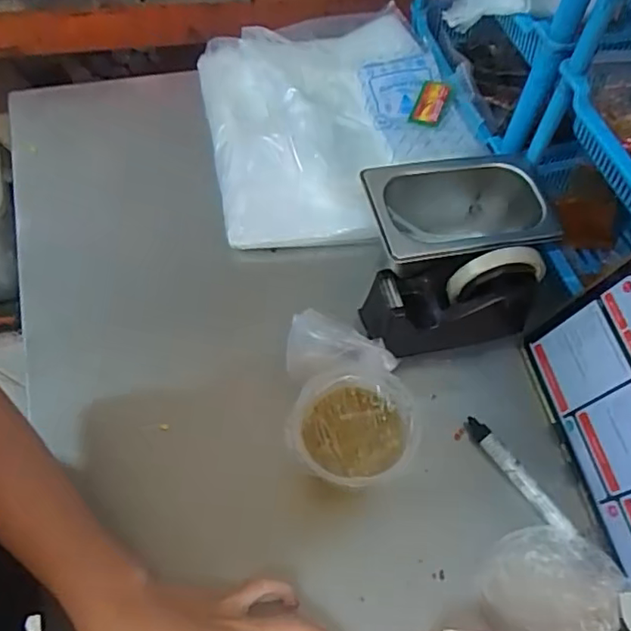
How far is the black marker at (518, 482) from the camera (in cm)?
48.6
